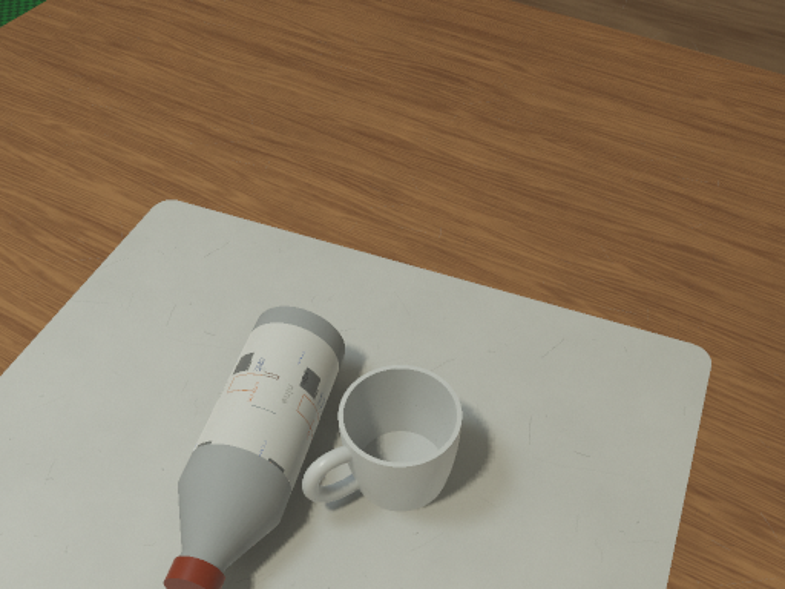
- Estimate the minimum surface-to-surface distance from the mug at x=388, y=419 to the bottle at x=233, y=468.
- 0.7 cm.
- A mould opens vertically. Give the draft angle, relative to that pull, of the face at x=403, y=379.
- 2°.
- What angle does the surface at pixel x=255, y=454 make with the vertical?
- 65°.
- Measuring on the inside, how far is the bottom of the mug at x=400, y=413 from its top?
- 5.8 cm.
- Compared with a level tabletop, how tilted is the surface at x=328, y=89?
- 0°.
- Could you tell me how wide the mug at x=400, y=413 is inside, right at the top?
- 6.7 cm.
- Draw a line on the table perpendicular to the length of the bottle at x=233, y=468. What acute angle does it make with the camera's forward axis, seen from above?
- 75°.
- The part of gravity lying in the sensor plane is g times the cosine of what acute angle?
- 47°.
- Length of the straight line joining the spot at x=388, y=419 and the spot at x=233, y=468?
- 11.8 cm.
